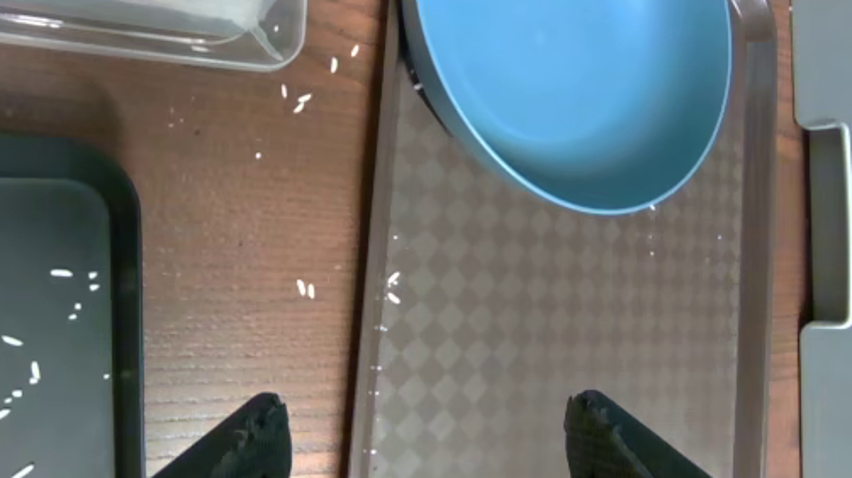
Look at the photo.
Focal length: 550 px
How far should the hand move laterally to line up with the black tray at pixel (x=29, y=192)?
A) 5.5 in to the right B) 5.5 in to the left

B) 5.5 in to the left

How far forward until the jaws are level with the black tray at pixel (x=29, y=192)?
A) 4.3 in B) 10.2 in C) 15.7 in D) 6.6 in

A) 4.3 in

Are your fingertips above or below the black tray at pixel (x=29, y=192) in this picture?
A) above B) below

B) below

